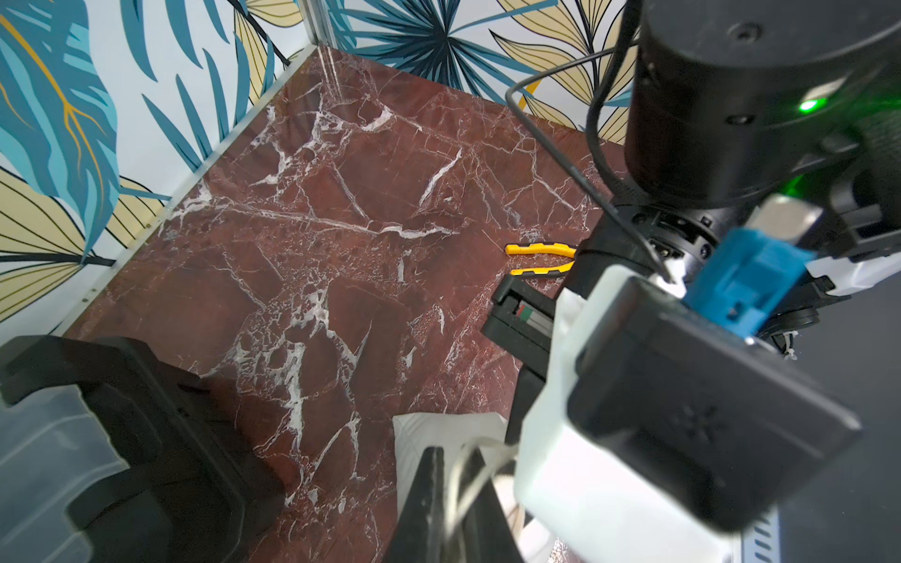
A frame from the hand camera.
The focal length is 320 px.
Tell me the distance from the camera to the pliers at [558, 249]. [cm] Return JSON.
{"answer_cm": 44.9}
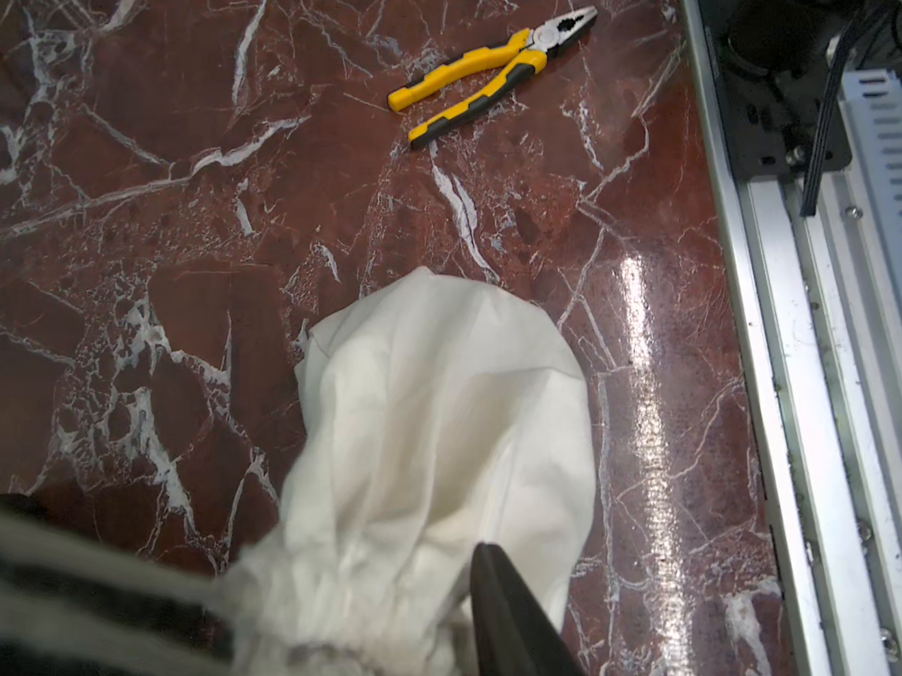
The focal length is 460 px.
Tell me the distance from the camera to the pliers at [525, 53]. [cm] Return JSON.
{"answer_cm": 36.5}
